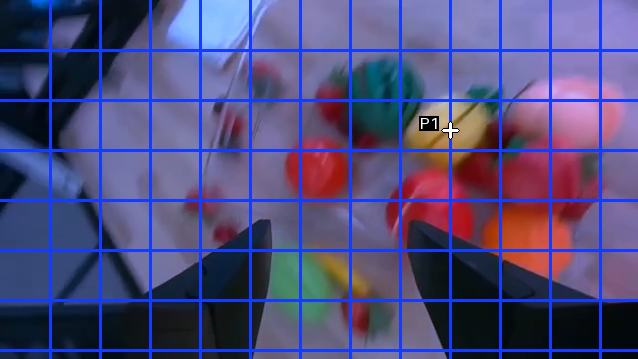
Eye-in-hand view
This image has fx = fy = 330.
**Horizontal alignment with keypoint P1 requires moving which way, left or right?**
Right.

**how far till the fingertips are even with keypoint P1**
~13.0 centimeters.

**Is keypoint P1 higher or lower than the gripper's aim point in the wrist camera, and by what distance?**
0.7 centimeters up.

